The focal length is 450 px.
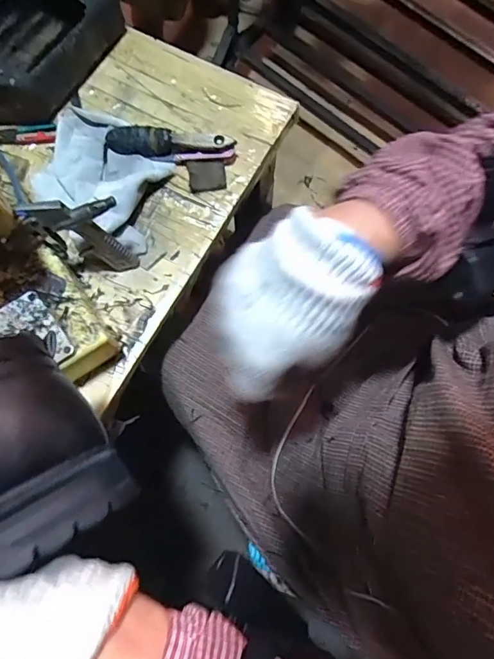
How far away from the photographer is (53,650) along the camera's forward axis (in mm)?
190

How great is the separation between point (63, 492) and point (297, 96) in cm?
109.0

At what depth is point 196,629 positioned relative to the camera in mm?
230

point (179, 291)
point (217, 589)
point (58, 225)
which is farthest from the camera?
point (217, 589)

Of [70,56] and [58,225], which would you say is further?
[70,56]

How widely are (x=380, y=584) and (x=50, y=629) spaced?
260mm

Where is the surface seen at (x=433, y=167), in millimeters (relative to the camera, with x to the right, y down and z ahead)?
(109, -95, 261)

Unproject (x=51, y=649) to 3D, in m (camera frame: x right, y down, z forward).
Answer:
(-0.083, 0.136, 0.190)

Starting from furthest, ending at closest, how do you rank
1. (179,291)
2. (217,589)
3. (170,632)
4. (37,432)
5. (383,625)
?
(217,589), (179,291), (383,625), (37,432), (170,632)

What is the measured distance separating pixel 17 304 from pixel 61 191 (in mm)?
171

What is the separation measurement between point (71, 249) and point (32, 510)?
327mm

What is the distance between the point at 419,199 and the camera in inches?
9.89

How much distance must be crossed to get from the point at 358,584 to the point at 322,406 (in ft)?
0.561

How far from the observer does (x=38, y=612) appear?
0.632 feet

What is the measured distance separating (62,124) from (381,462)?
1.615ft

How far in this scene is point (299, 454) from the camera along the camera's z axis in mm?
444

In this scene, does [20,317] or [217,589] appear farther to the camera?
[217,589]

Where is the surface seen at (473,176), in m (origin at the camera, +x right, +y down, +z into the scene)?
(0.133, -0.089, 0.260)

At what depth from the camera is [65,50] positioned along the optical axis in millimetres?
508

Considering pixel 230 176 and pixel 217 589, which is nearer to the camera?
pixel 230 176

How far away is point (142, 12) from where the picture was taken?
113.2 cm

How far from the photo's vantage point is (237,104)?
1.808 ft

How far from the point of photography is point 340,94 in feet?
3.904
